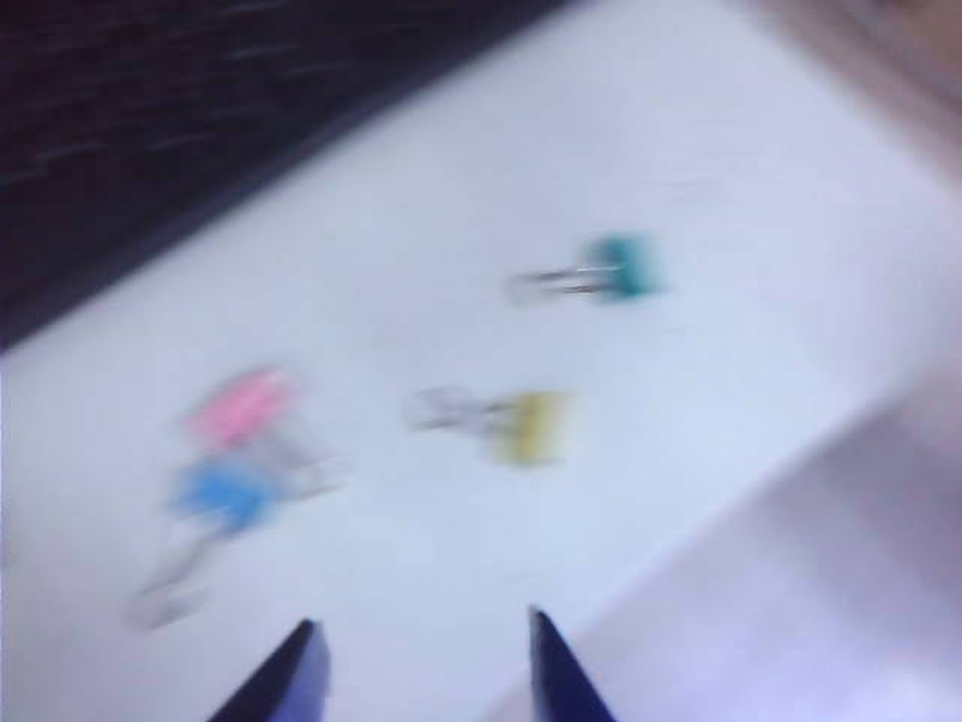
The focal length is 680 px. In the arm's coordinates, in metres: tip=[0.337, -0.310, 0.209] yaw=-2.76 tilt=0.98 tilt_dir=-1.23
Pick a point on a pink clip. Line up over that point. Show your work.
Pink clip: at (238, 412)
Spot straight below the gripper: (434, 677)
Gap right in the picture ~ -0.072 m
Gap up in the picture ~ 0.079 m
Picture right, in the arm's axes = (cos(yaw), sin(yaw)) = (cos(-2.76), sin(-2.76)) = (-0.928, -0.372)
Picture up, in the arm's axes = (-sin(yaw), cos(yaw)) = (0.372, -0.928)
Move = gap right * picture right + gap up * picture up = -0.072 * (-0.928, -0.372) + 0.079 * (0.372, -0.928) = (0.096, -0.047) m
Goal = tip + move = (0.337, -0.310) + (0.096, -0.047) = (0.433, -0.357) m
Length of the move = sqrt(0.096**2 + (-0.047)**2) = 0.107 m
Lined up before moving (within 0.02 m)? 0.107 >= 0.02, so no
